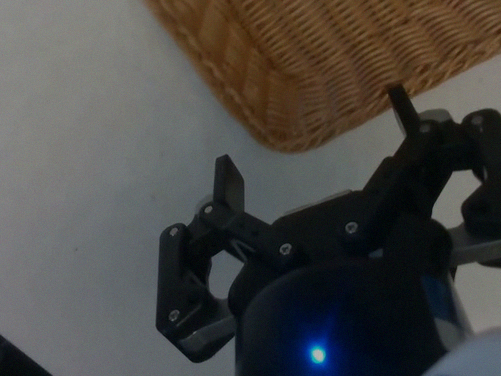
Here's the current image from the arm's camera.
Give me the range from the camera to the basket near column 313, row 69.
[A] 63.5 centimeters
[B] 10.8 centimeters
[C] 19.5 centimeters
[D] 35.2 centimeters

D

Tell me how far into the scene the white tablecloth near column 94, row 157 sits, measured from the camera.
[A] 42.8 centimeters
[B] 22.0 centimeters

A

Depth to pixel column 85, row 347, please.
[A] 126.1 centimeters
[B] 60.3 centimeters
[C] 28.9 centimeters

B

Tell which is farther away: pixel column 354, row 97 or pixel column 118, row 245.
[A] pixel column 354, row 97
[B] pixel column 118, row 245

B

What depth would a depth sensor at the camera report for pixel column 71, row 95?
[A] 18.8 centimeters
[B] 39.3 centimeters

B

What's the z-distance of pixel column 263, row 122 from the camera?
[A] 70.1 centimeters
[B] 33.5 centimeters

B

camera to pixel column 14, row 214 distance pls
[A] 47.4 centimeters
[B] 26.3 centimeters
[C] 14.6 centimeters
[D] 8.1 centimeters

A

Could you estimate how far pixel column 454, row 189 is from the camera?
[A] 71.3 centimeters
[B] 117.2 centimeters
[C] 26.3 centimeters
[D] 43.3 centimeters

D

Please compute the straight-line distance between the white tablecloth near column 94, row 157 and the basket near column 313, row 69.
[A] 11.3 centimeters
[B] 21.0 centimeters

B

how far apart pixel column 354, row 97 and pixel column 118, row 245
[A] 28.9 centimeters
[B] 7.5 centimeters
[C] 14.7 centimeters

A

